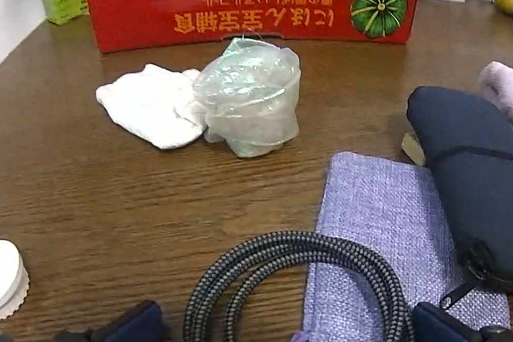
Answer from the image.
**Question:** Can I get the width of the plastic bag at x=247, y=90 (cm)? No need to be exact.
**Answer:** 6

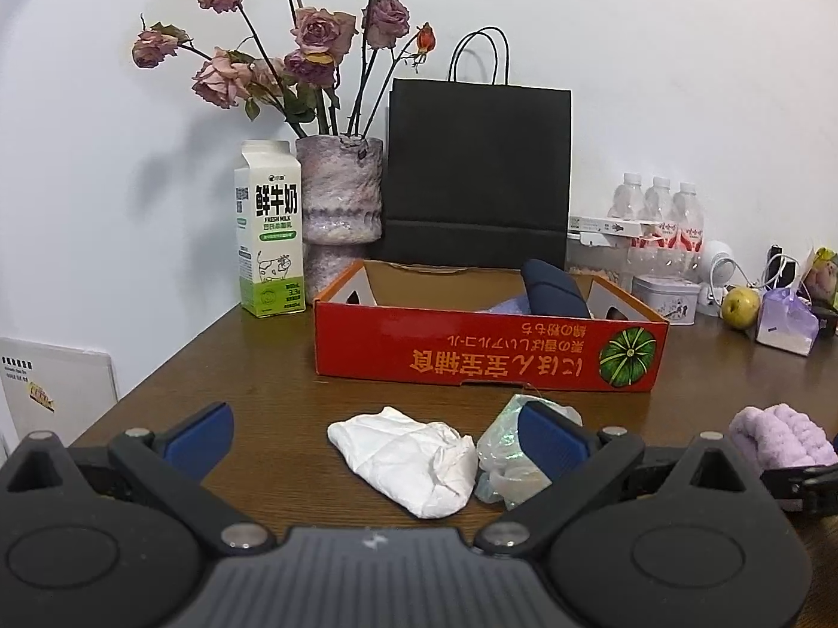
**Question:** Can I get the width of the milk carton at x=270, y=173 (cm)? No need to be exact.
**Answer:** 9

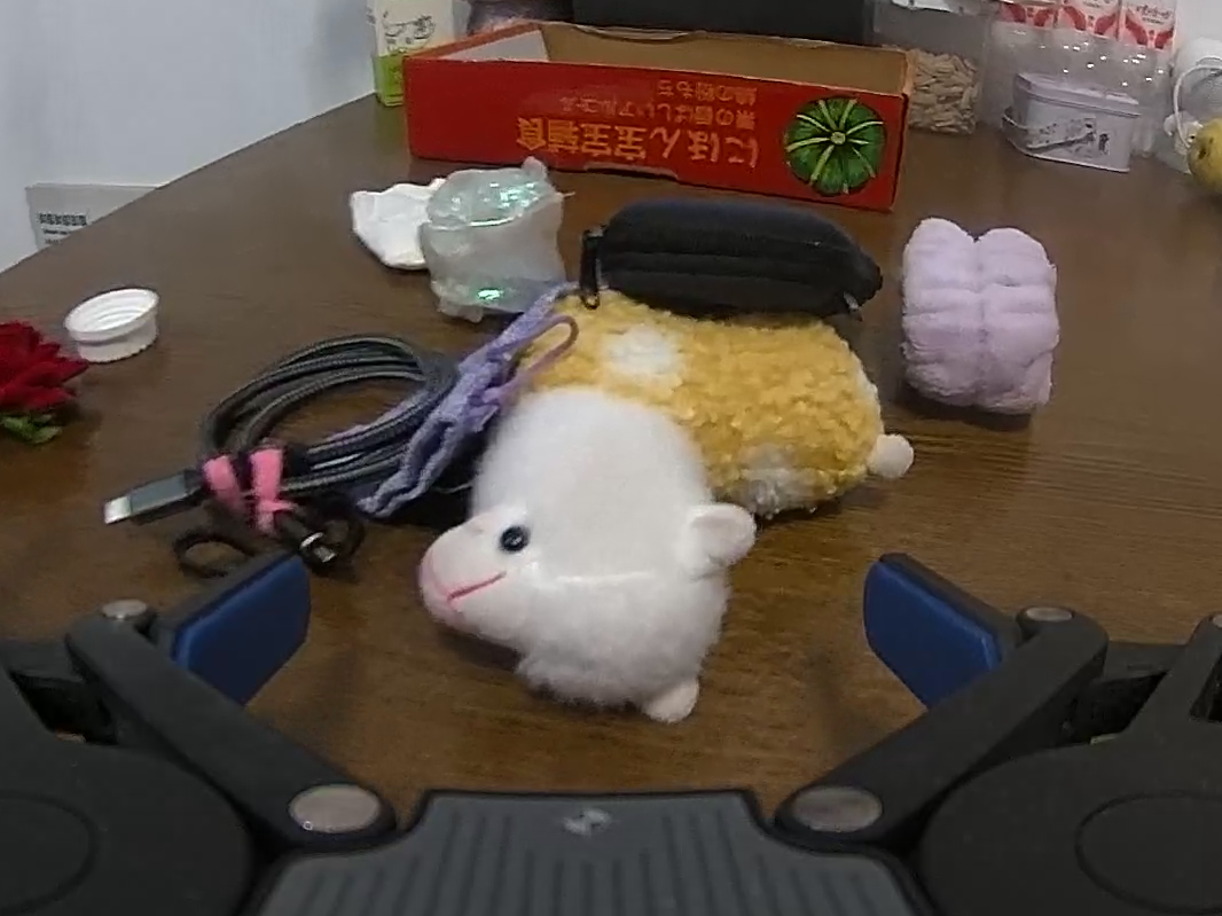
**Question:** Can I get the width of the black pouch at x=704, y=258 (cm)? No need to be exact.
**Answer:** 3

